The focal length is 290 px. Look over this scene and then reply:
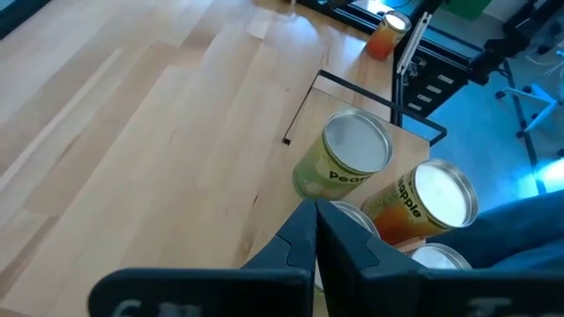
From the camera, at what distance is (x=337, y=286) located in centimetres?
7.4

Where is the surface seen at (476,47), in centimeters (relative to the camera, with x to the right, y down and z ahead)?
(170.8, -101.9, 251.3)

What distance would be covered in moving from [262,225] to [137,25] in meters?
0.47

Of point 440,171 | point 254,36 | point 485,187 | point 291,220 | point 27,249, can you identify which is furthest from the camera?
point 485,187

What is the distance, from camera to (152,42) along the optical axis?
553 millimetres

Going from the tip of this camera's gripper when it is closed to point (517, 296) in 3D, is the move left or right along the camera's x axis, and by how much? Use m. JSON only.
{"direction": "right", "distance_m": 0.019}

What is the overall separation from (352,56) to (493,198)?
1.59 meters

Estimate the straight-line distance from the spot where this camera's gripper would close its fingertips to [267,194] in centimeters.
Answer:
37.2

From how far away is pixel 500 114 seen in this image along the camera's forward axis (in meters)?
2.17

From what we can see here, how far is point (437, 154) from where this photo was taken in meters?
1.77

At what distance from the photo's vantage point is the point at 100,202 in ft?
1.30

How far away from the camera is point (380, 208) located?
11.75 inches

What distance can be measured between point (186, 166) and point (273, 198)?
0.493 feet

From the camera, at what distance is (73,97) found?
1.494ft

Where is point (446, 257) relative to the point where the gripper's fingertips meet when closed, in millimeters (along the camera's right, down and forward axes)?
(124, 61, 124)

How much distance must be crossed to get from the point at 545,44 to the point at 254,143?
11.233ft

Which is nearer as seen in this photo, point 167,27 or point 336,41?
point 167,27

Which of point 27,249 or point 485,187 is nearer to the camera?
point 27,249

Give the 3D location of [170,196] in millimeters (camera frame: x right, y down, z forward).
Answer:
(-172, 53, 429)

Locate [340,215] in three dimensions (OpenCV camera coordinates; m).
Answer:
(0.018, 0.017, 0.089)

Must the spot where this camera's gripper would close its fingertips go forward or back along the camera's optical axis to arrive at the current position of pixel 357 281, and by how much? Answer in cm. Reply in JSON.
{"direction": "back", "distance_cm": 5.1}

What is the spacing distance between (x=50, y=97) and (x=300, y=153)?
409mm

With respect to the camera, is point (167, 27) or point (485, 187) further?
point (485, 187)

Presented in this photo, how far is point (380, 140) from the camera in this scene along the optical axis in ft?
0.89

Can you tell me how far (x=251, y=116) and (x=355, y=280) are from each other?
499 mm

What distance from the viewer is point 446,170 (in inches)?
10.74

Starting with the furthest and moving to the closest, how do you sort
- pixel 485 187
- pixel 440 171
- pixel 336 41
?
1. pixel 485 187
2. pixel 336 41
3. pixel 440 171
